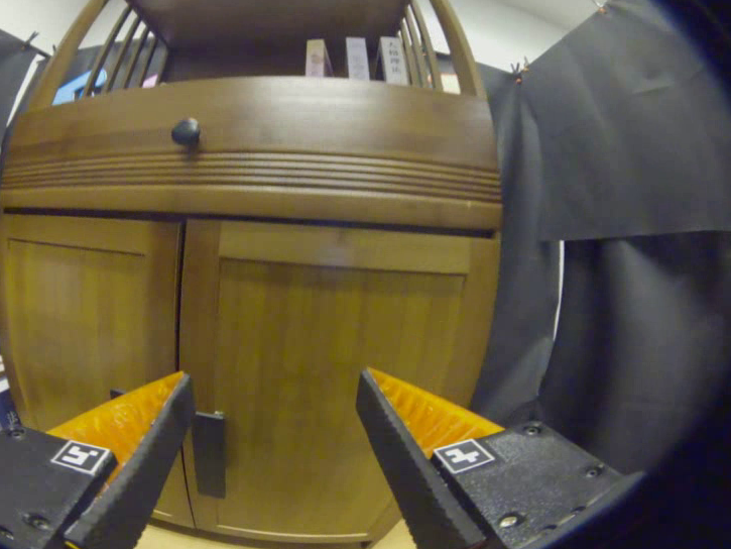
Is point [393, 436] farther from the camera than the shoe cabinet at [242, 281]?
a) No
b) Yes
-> a
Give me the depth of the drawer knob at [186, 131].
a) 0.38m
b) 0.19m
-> b
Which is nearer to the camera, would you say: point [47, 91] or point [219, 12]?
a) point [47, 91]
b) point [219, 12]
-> a
